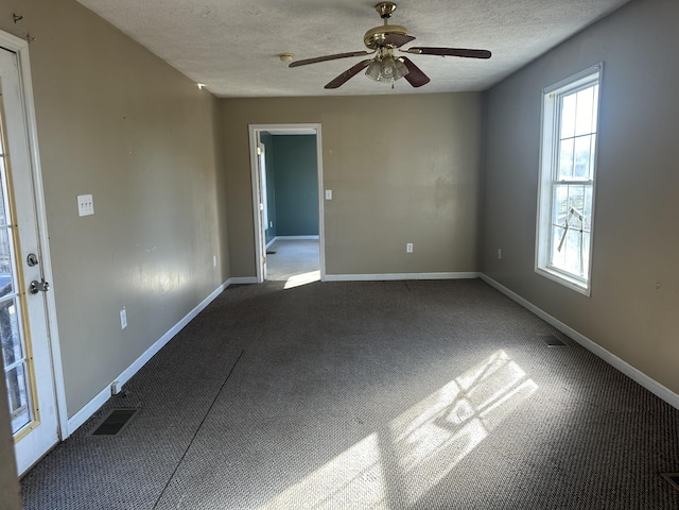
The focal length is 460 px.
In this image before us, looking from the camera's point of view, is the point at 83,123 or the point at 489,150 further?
the point at 489,150

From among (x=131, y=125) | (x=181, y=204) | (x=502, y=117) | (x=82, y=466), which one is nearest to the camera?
(x=82, y=466)

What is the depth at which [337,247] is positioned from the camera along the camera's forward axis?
19.5ft

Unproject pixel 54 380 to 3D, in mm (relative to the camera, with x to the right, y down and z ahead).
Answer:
(-1437, 634, 2311)

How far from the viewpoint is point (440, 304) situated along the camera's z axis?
4.77 m

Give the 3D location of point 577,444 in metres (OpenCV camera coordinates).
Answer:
(1.15, 0.91, 2.21)

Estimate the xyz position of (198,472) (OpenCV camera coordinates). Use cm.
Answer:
(-64, 99, 208)

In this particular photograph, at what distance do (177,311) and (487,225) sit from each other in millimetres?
3725

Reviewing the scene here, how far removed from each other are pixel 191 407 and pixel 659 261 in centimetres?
285

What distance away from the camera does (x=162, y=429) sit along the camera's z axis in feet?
8.04

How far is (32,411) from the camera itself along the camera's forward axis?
2.16 meters

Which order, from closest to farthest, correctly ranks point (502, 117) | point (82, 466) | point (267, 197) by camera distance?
point (82, 466)
point (502, 117)
point (267, 197)

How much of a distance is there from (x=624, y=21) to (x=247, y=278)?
4.68 meters

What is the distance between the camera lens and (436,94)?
5.62m

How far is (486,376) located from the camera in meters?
3.01

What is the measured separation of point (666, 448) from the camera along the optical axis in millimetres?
2154

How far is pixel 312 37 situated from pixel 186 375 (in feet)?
8.41

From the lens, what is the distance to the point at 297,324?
419cm

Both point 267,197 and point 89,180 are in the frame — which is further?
point 267,197

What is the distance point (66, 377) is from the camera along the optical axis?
241 cm

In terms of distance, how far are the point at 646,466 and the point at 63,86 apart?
339cm

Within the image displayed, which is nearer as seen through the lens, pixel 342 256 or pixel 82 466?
pixel 82 466

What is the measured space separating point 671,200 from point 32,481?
137 inches
